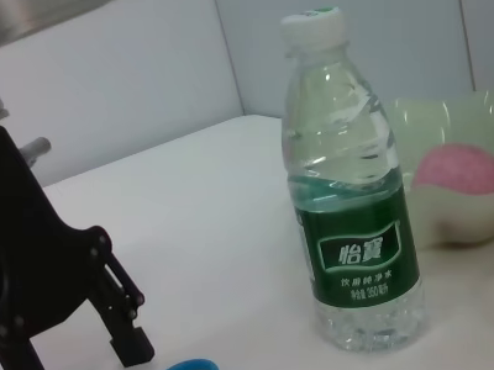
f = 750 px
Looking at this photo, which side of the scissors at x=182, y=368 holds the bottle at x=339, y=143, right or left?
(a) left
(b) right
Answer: (b)
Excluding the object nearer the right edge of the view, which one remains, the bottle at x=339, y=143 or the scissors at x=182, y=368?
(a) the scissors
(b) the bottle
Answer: (a)
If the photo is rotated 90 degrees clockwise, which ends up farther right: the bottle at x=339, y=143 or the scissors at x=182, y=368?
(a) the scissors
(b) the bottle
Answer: (b)
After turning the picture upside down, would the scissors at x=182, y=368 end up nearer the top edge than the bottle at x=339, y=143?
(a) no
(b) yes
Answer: (b)
